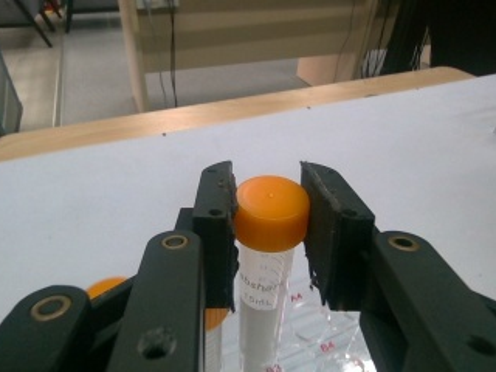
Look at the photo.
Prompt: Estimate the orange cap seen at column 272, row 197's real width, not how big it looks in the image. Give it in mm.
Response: 20 mm

